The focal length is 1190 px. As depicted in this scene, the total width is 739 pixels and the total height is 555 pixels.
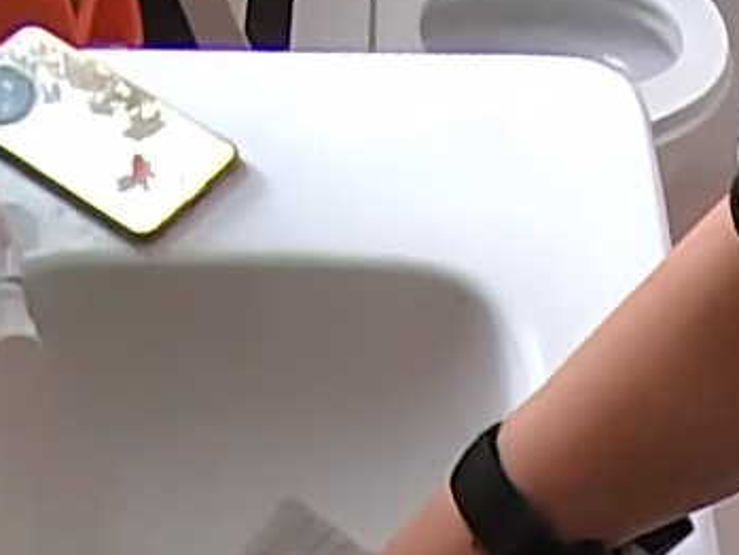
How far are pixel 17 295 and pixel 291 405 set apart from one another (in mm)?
149

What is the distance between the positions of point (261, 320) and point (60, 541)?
15.8cm

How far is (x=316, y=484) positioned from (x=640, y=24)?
944 millimetres

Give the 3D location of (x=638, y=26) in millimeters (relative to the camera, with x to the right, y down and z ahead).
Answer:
(320, -299, 1410)

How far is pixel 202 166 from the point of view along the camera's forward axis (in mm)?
630

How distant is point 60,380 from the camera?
0.618m

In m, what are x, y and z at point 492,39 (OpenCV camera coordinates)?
(0.154, -0.299, 1.494)

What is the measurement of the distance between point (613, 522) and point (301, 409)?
0.853 feet

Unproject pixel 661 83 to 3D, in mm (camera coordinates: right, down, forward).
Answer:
(315, -209, 1276)

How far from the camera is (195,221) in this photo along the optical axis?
0.617m

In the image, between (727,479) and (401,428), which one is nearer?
(727,479)

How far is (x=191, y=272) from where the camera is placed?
60.4 cm

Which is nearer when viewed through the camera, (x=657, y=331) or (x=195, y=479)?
(x=657, y=331)

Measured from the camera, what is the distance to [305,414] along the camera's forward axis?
0.630 m

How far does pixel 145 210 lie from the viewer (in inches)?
24.22

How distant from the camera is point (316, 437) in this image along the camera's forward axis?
2.074ft

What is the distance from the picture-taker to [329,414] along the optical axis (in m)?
0.628

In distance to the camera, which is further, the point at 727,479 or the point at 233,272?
the point at 233,272

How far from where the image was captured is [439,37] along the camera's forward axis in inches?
58.06

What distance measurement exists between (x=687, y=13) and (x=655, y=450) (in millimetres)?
1054
